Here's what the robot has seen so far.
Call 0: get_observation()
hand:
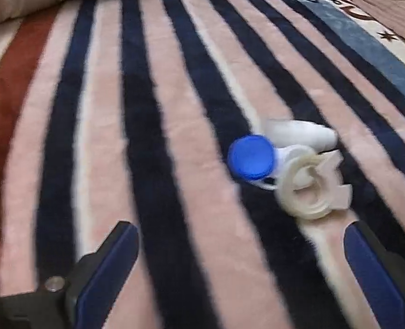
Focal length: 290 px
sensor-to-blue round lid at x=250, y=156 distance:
18.7 cm.
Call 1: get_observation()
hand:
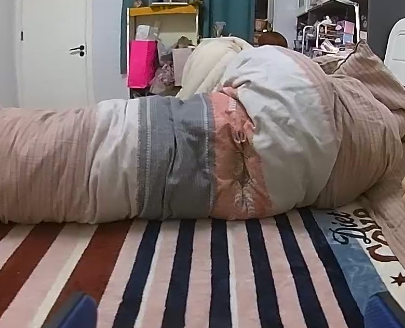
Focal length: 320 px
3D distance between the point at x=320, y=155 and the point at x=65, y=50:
321.1 cm.
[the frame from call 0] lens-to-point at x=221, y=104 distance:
24.4 cm.
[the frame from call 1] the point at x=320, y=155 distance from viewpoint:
59.8 cm.
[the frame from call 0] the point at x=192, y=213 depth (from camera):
18.1 cm.
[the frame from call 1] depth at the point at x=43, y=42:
299.5 cm.
